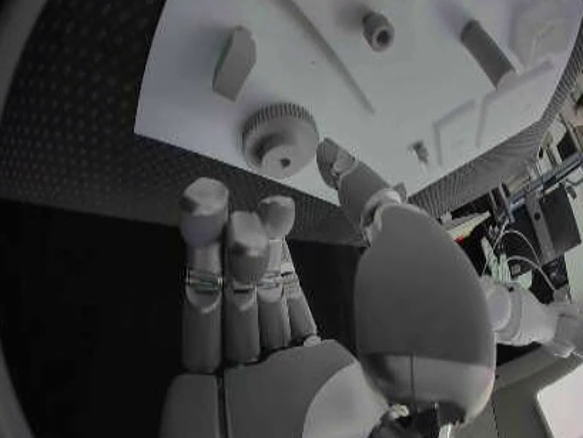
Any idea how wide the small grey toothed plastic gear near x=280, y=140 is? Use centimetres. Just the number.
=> 5.4
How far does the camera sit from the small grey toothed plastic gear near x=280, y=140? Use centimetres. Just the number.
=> 12.4
